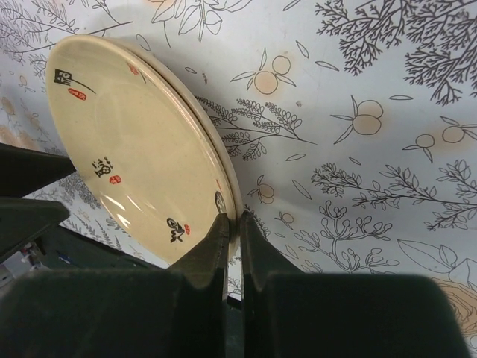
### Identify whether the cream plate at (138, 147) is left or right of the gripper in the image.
Left, judging by the image.

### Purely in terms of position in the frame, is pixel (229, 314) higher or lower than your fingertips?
In the frame, pixel (229, 314) appears lower than the fingertips.

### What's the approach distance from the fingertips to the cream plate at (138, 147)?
61 millimeters along the approach axis.

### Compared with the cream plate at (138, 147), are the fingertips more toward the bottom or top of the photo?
The fingertips are closer to the bottom edge than the cream plate at (138, 147).

